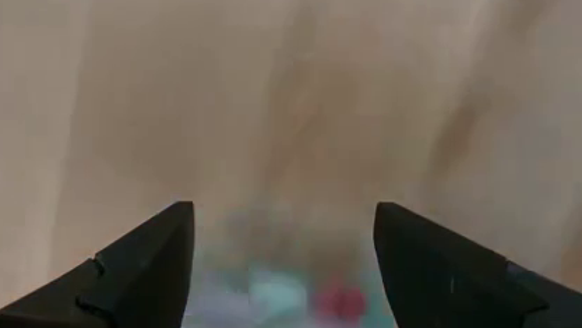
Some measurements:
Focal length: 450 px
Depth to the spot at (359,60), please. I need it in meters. roughly 0.111 meters
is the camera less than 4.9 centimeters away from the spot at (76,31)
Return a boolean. false
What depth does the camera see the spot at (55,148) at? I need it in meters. roughly 0.109 meters
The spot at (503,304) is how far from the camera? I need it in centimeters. roughly 6.5 centimeters
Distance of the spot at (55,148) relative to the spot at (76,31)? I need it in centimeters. roughly 3.0 centimeters
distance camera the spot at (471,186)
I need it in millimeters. roughly 125 millimeters
